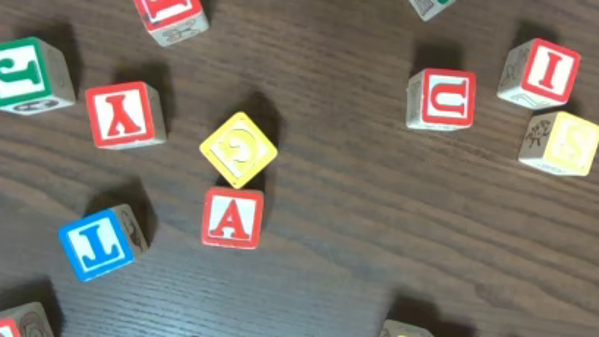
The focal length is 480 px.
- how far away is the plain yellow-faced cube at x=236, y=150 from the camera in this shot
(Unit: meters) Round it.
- around 0.25 meters
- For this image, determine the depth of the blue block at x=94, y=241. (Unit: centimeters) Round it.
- around 24 centimeters
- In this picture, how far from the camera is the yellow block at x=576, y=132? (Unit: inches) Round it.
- around 11 inches
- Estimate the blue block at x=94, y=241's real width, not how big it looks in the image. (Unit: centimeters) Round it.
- around 3 centimeters
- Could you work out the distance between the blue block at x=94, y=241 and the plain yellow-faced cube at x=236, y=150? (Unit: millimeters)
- around 86 millimeters
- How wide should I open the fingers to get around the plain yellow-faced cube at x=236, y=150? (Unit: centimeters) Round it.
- around 3 centimeters
